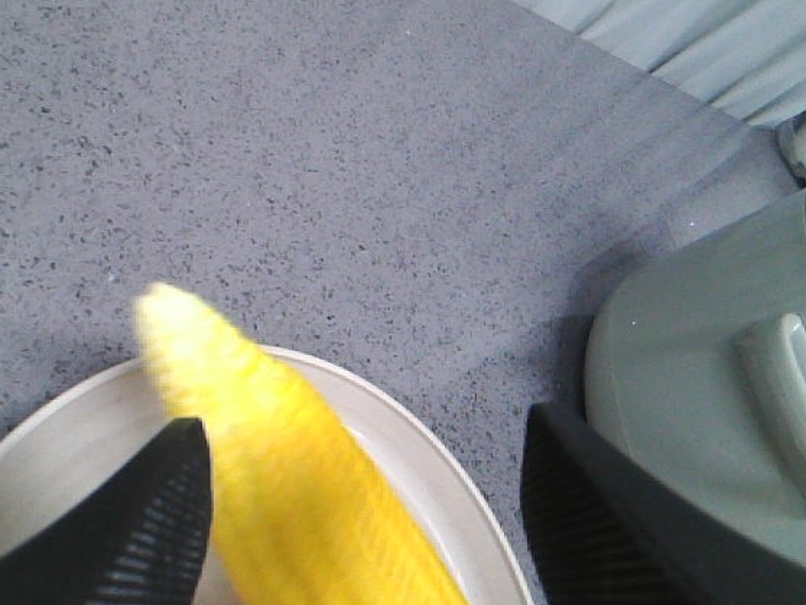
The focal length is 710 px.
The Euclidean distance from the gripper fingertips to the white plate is 0.105 meters.
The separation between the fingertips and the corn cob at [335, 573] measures 0.067 meters.
